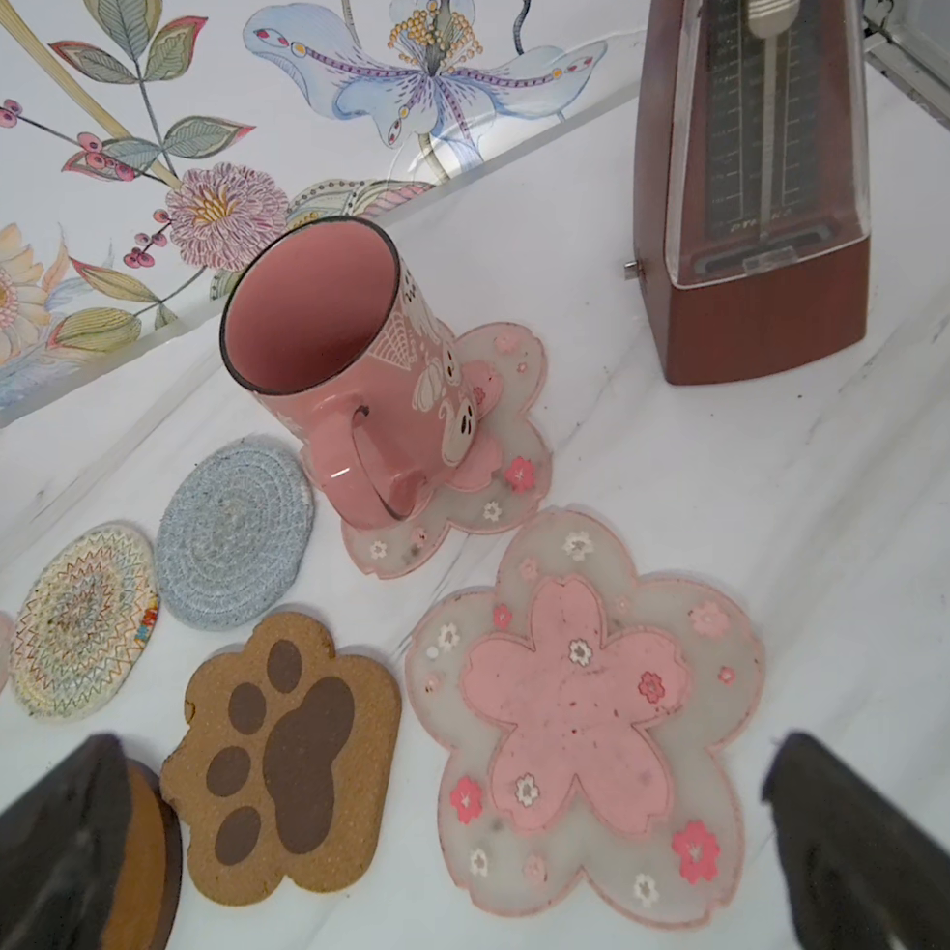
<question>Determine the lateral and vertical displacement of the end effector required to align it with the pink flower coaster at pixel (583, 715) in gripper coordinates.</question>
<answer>62 millimetres to the right, then 147 millimetres down</answer>
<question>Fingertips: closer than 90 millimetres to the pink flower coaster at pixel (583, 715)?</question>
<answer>no</answer>
